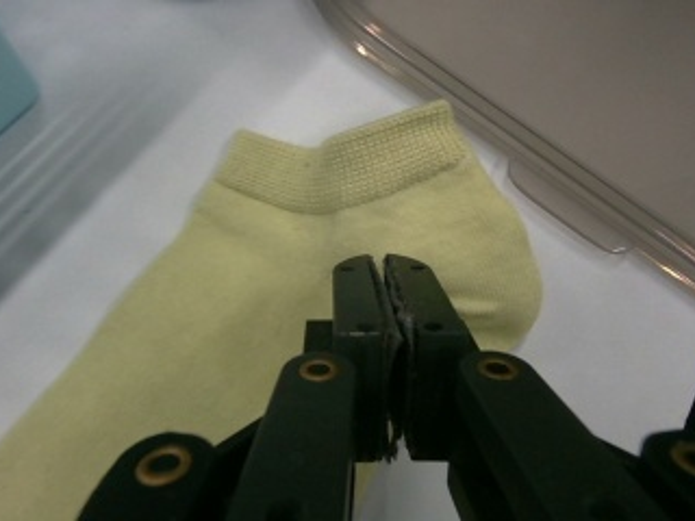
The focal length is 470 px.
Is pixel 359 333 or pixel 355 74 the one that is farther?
pixel 355 74

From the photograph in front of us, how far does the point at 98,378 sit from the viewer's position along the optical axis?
115mm

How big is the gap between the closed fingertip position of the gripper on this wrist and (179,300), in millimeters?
52

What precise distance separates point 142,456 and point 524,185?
125 mm

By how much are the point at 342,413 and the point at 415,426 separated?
20 millimetres

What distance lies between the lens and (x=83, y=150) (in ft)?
0.433

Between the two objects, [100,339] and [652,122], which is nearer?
[100,339]

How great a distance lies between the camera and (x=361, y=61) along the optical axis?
14.9cm

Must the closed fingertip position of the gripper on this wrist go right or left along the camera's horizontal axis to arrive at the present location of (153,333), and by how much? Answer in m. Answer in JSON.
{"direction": "left", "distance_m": 0.057}

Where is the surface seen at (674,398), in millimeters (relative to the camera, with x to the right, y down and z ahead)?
(90, 38, 130)

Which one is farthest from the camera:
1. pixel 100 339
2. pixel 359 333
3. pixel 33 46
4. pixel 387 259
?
pixel 33 46

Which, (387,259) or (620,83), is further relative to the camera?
(620,83)

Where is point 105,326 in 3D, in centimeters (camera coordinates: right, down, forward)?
(-6.2, 1.7, 11.9)

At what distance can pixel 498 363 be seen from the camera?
0.227ft

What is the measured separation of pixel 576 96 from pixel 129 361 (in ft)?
0.503

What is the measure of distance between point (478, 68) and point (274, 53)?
0.213ft

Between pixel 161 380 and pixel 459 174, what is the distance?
0.292ft

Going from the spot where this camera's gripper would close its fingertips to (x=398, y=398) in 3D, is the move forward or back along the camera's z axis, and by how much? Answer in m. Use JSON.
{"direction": "back", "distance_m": 0.033}

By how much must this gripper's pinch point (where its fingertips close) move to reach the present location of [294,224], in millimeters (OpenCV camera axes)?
(-22, -17, 12)

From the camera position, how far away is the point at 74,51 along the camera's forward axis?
0.140 meters

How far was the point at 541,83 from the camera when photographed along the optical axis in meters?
0.151

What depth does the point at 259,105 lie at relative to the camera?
14.2cm

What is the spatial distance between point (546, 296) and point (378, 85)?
3.19 inches

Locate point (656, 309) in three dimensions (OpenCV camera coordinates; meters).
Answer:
(0.090, 0.014, 0.137)

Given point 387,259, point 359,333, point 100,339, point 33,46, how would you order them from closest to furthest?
point 359,333, point 387,259, point 100,339, point 33,46

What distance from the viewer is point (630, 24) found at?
0.528 ft

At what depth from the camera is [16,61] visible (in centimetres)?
12.1
